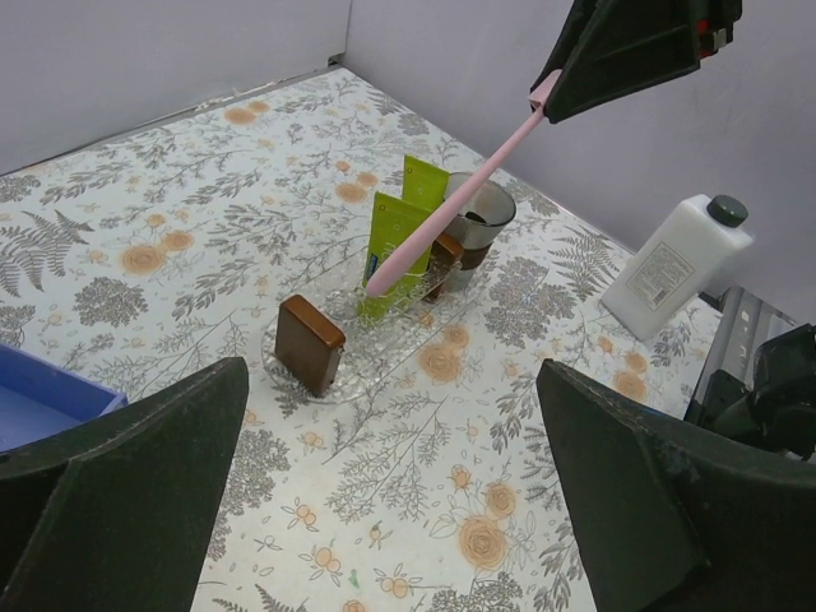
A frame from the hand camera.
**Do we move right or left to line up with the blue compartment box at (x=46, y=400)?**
Left

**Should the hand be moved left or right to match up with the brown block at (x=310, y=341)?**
Left

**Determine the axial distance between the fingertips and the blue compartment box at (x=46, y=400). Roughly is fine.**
10cm

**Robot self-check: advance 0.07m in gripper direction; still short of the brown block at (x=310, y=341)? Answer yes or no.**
Yes

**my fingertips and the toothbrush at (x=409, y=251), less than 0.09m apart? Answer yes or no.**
No

